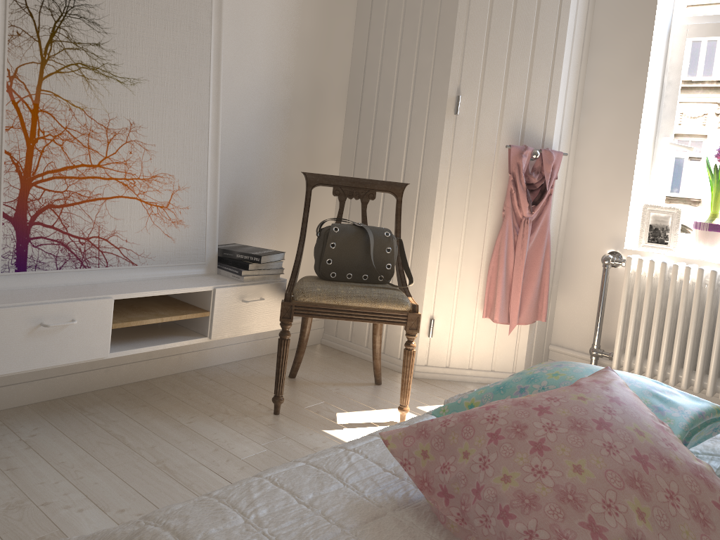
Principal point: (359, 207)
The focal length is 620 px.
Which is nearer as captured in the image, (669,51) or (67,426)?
(67,426)

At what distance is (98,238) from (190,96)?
65 cm

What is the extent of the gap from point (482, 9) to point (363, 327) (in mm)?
1610

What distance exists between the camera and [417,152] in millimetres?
2906

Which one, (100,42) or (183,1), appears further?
(183,1)

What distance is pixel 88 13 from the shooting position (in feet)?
6.86

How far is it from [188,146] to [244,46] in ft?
1.81

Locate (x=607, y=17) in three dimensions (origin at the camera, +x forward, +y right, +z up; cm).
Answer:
(300, 120, 92)

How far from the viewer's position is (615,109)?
117 inches

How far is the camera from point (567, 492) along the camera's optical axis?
2.12 ft

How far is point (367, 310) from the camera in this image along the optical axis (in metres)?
2.30

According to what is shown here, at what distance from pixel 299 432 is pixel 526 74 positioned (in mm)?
1826

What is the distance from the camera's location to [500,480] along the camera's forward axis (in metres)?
0.69

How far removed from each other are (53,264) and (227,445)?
0.81 m

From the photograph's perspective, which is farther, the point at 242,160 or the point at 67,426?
the point at 242,160

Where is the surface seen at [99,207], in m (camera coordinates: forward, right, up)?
(2.13, -0.89, 0.00)

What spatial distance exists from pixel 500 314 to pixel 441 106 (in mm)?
978

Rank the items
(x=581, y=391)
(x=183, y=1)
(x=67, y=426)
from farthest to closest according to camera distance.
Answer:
(x=183, y=1) > (x=67, y=426) > (x=581, y=391)

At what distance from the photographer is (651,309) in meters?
2.73

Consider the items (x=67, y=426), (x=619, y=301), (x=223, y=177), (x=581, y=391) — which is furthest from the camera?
(x=619, y=301)

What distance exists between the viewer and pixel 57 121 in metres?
2.02

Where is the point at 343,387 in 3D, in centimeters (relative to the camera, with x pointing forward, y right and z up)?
(265, -7, -77)

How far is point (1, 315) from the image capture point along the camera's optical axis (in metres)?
1.73
